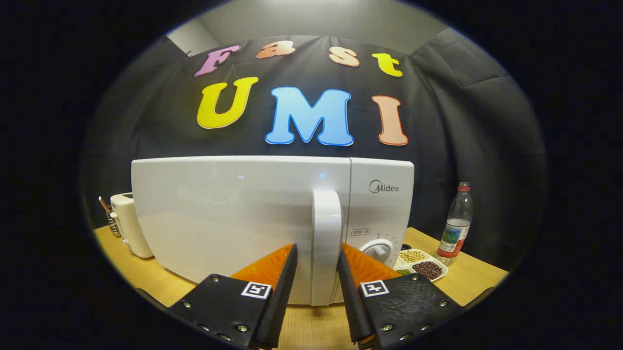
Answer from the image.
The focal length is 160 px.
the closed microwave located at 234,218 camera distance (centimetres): 12.4
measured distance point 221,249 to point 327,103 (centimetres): 67.5
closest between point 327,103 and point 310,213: point 310,213
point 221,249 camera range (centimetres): 12.5
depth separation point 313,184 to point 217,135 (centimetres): 42.6
